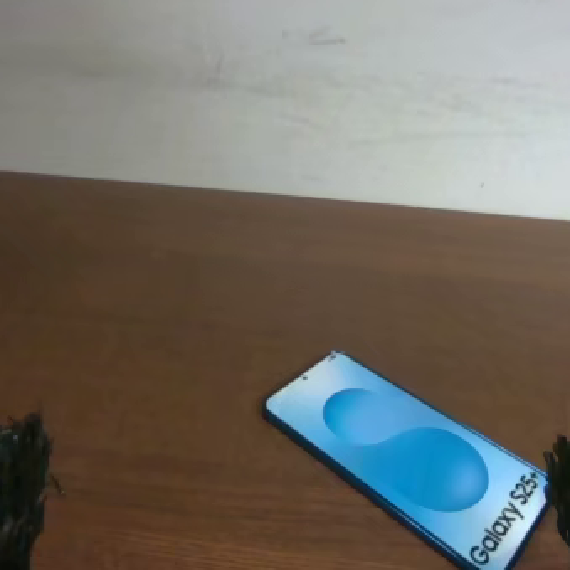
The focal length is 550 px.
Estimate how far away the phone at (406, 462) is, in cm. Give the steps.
True span ~ 15.9 cm
Edges: (281, 388), (528, 535)
Span in pixels = sqrt((528 - 281)**2 + (535 - 388)**2) = 287 px
Depth = focal length * true span / span in pixels = 550 * 15.9 / 287 = 30.5 cm
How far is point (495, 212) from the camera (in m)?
0.62
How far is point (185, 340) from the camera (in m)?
0.40
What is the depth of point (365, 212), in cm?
60.9
